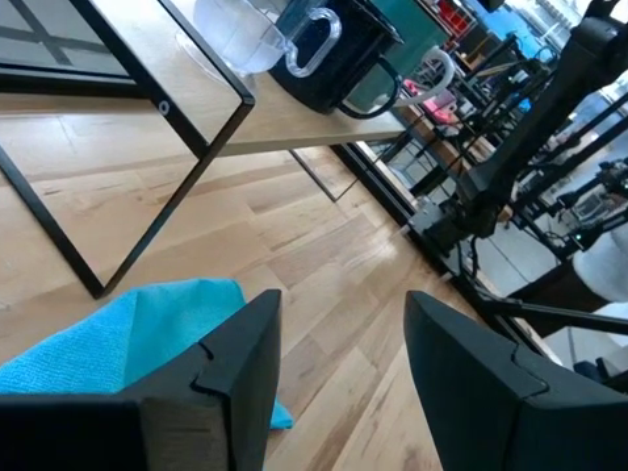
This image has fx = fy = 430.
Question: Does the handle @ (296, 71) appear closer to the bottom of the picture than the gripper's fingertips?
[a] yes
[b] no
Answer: b

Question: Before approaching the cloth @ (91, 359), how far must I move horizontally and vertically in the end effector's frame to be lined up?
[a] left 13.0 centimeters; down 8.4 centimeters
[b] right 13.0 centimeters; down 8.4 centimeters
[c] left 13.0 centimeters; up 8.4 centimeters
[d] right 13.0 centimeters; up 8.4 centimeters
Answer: a

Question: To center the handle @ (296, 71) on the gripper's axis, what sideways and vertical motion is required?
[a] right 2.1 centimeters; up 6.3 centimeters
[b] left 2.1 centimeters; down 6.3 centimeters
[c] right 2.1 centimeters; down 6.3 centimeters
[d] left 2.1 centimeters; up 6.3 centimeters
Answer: d

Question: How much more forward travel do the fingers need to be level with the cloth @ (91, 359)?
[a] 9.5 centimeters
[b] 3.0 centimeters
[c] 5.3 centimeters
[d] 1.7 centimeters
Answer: a

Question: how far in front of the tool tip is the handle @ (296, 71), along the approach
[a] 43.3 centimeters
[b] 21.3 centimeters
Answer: b

